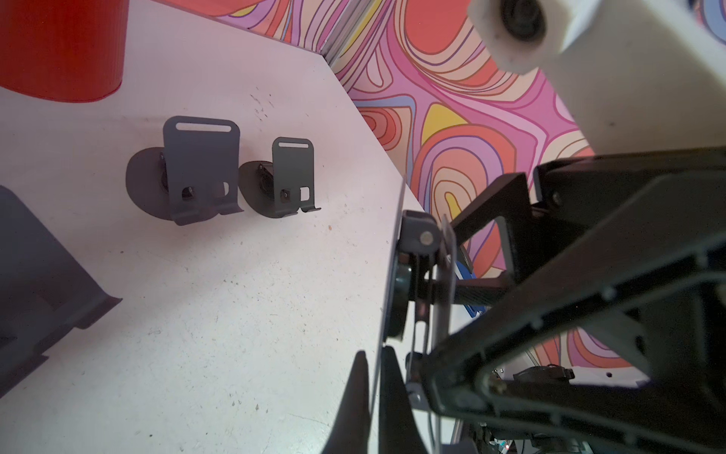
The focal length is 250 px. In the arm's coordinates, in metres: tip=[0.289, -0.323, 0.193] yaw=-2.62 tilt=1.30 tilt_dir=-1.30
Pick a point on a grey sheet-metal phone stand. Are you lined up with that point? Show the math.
Grey sheet-metal phone stand: pixel (293, 156)
Going straight down, the gripper lands at: (209, 419)
Error right in the image ≈ -0.017 m, ignoring height (the point only appears right of the landing spot because of the viewpoint)
Error up in the image ≈ 0.225 m
Image right, in the arm's axes = (cos(yaw), sin(yaw)) = (cos(-2.62), sin(-2.62)) = (-0.867, -0.498)
Image up, in the arm's axes = (-sin(yaw), cos(yaw)) = (0.498, -0.867)
Move = error right × image right + error up × image up = -0.017 × (-0.867, -0.498) + 0.225 × (0.498, -0.867) = (0.127, -0.187) m
New position = tip + move = (0.289, -0.323) + (0.127, -0.187) = (0.416, -0.510) m
Distance to move = √(0.127² + (-0.187)²) = 0.226 m
Lined up (within 0.02 m)? 0.226 ≥ 0.02, so no
